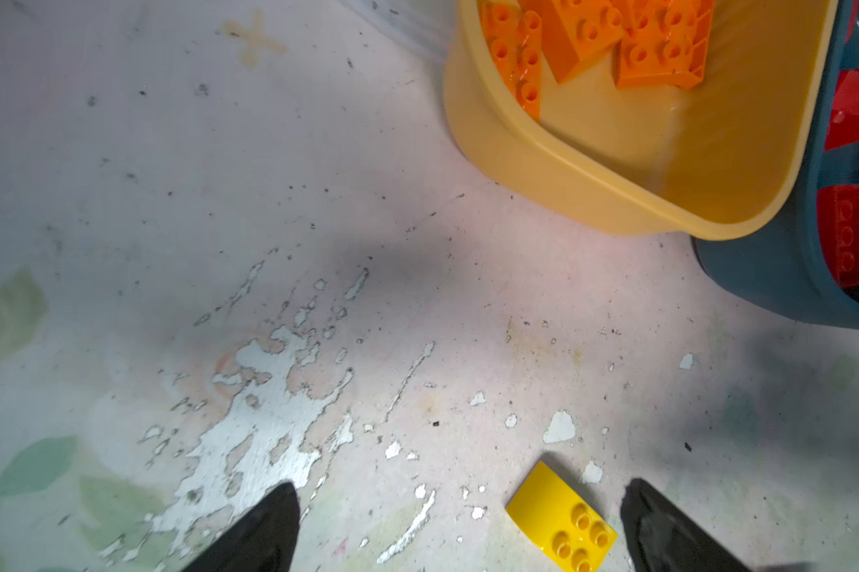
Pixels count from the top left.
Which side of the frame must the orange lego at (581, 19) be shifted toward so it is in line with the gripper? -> left
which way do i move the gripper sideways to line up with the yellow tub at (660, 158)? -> right
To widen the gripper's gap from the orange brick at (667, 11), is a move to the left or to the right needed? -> left
